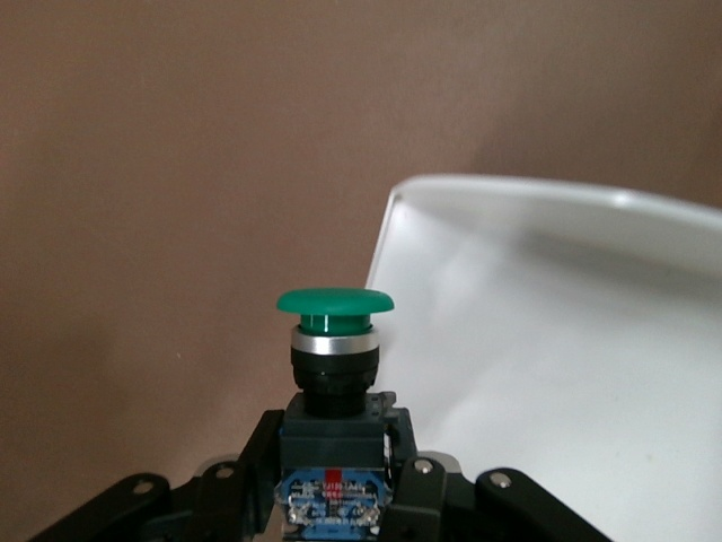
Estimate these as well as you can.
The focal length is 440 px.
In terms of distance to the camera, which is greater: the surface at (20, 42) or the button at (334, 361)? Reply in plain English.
Comparing the surface at (20, 42) with the button at (334, 361), the object at greater depth is the surface at (20, 42).
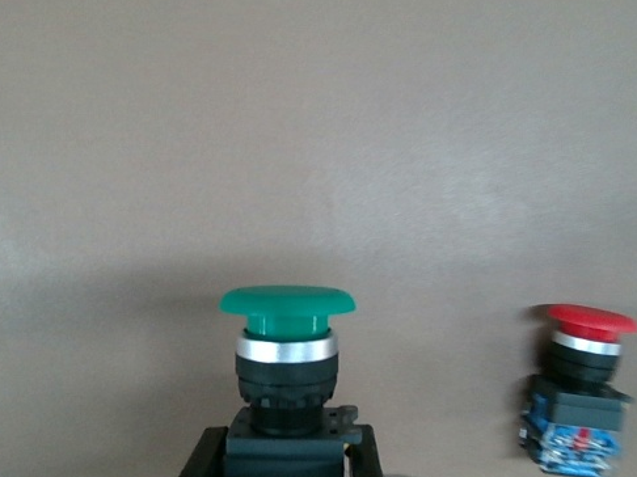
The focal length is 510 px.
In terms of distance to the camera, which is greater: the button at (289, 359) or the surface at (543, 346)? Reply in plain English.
Comparing the button at (289, 359) with the surface at (543, 346), the object at greater depth is the surface at (543, 346).
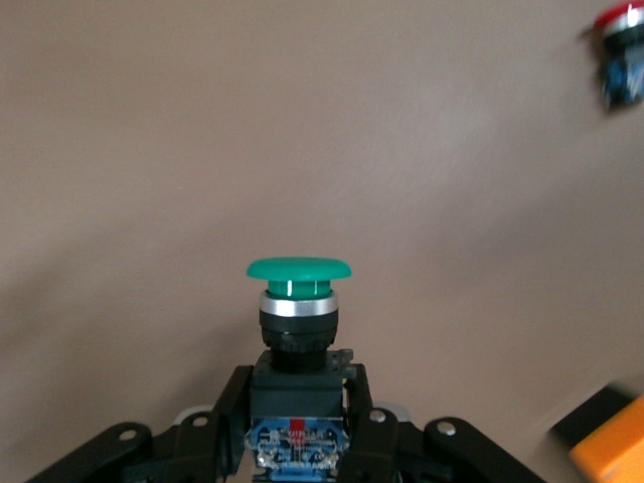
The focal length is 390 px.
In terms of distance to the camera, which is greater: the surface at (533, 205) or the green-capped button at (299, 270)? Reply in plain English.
Comparing the surface at (533, 205) with the green-capped button at (299, 270), the object at greater depth is the surface at (533, 205).
